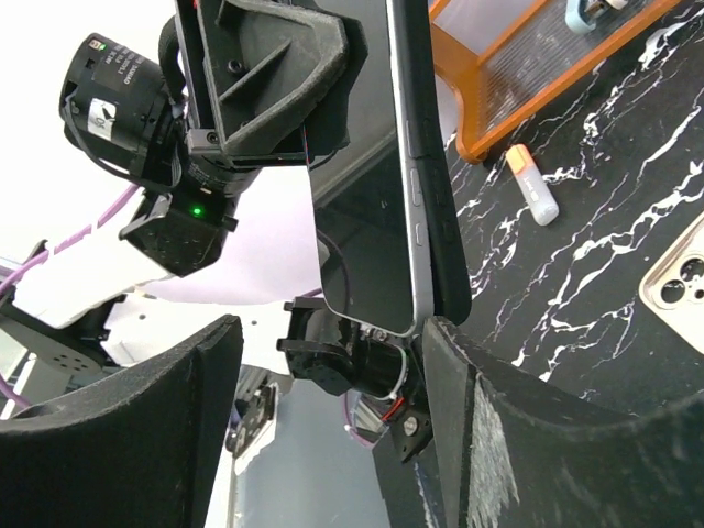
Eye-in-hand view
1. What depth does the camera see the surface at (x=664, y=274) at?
About 314 millimeters.
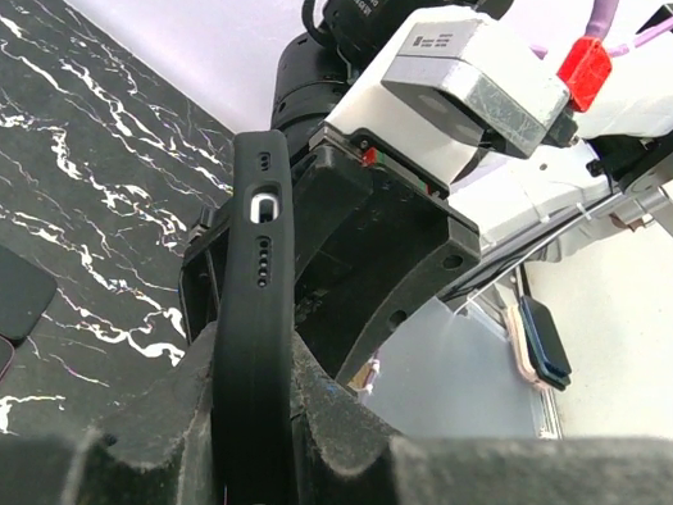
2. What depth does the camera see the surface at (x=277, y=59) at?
About 733 millimeters.
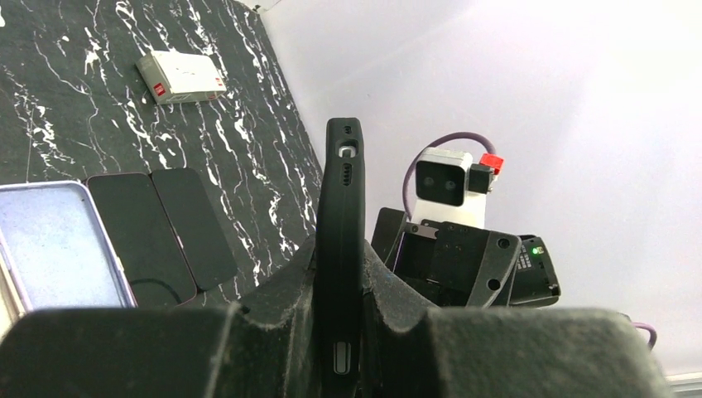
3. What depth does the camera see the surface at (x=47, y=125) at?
About 317 millimeters.
